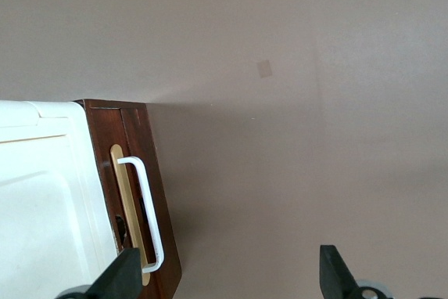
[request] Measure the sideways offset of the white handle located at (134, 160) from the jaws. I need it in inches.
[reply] 5.8 inches left
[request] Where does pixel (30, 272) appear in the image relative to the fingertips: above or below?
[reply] below
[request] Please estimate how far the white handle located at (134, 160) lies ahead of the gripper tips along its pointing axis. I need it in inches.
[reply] 10.1 inches
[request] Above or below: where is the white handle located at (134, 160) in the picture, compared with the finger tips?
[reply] above
